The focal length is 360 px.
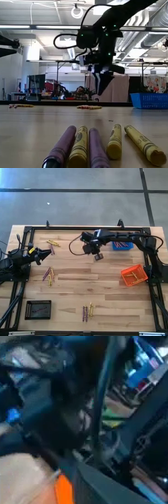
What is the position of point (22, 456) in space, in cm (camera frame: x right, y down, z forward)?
(-11.8, 7.1, 67.9)

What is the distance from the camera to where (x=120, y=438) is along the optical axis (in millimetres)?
728

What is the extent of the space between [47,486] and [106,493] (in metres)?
0.590

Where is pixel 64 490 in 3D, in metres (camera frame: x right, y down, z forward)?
(-0.037, 0.127, 0.657)

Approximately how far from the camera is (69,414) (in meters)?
0.331

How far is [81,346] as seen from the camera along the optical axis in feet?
0.979

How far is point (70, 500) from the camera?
2.057ft

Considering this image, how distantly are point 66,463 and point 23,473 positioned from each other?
0.881 feet

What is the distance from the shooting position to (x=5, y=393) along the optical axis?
1.149 ft

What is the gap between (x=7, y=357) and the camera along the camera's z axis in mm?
355

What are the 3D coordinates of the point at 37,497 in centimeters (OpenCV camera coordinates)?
(-7.9, 12.9, 59.1)

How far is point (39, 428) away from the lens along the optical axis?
32.3cm

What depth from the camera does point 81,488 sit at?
0.317 feet

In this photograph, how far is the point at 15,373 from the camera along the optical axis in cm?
35.5
